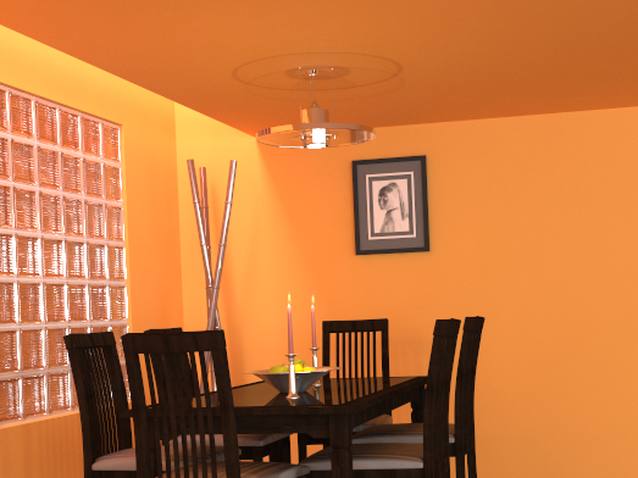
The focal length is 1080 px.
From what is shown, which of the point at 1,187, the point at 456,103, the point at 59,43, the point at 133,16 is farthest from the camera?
the point at 456,103

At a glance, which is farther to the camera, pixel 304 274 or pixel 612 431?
pixel 304 274

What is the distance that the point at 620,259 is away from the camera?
4891mm

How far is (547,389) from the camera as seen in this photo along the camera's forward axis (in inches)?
195

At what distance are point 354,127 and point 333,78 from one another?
15.5 inches

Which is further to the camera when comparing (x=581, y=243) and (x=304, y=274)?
(x=304, y=274)

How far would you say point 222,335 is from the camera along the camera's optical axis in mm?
2706

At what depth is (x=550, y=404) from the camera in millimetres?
4939

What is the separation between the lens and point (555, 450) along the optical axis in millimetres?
4921

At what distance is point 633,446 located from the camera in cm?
482

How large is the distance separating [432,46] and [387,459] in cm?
143

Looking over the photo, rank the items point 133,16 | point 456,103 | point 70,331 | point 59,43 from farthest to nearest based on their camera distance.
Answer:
point 456,103
point 70,331
point 59,43
point 133,16

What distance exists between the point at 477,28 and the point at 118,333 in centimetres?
222

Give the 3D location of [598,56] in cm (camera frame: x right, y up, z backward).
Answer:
(101, 65, -391)

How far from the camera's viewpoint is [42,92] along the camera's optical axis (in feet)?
14.1

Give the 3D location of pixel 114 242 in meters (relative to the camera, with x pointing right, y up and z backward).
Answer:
(-0.90, -0.02, -4.85)

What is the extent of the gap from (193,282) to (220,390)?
278cm

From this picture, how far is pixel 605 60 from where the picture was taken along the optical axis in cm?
397

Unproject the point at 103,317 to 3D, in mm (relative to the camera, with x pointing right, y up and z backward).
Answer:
(-925, -340, -4678)

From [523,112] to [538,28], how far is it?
1.50m

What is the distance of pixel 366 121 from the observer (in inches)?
199

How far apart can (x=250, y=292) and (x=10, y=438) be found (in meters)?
1.73
